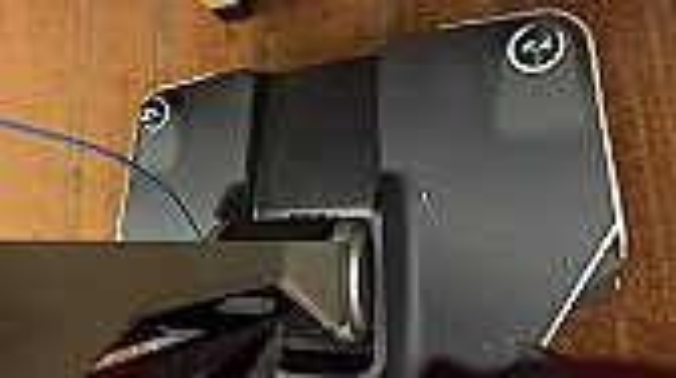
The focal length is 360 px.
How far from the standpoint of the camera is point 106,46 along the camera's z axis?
102.9 cm

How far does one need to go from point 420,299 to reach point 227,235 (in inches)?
8.39

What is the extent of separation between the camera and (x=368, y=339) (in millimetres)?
381

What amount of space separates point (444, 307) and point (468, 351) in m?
0.047

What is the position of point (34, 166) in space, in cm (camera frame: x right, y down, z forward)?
(-92.0, -6.7, 110.2)

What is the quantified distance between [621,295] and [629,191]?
16.6 centimetres

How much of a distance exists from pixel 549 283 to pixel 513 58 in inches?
9.38

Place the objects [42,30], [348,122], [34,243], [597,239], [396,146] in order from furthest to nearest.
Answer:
[42,30] → [348,122] → [396,146] → [597,239] → [34,243]

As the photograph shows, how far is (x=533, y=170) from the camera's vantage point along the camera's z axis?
1.231 ft

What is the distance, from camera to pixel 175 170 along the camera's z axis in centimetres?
54.6

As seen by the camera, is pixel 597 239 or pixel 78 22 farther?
pixel 78 22

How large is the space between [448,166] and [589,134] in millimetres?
139

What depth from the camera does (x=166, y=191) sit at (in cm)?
52.8

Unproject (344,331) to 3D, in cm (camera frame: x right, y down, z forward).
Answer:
(0.6, 13.5, 34.3)

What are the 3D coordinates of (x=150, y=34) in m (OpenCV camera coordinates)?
(-0.498, -0.415, 0.972)

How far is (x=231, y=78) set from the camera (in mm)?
546

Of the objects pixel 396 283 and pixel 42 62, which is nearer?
pixel 396 283

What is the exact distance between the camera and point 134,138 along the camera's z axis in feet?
1.947

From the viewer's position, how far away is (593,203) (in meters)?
0.353

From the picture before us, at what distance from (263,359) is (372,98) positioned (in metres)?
0.421

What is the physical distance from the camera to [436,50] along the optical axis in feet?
1.412

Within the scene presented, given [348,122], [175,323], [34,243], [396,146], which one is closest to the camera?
[34,243]
